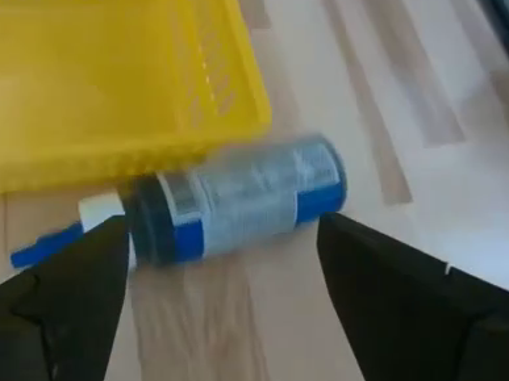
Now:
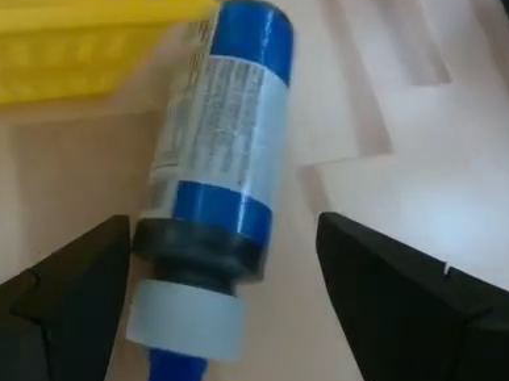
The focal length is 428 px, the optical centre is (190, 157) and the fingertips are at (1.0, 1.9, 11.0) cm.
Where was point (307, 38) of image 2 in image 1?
[336, 107]
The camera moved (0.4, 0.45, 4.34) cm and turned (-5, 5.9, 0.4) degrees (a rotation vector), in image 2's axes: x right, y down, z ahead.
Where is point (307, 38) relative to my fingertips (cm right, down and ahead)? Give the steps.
Match in image 1: (336, 107)
Lens distortion: small
Corrected for the turn = (336, 107) rotated by (5, -5.9, -0.4) degrees = (289, 70)
Disparity in y = 70 - 38 = 32 px
Pixels from centre = 70 - 157 = -87 px
Depth = (focal length × move down - pixels from centre × move ahead) / disparity = (428 × 0.45 - (-87) × 4.34) / 32 = (192.6 - (-377.58)) / 32 = 570.18 / 32 = 17.8 cm
Right of the camera = (x - centre x) × depth / focal length = (307 - 190) × 17.8 / 428 = 4.9 cm
Down from the camera = (y - centre y) × depth / focal length = (38 - 157) × 17.8 / 428 = -4.9 cm
From the fingertips = (right, down, depth) - fingertips = (4.9, -4.9, 17.8) - (1.0, 1.9, 11.0) = (3.9, -6.8, 6.8) cm
Between the fingers? no
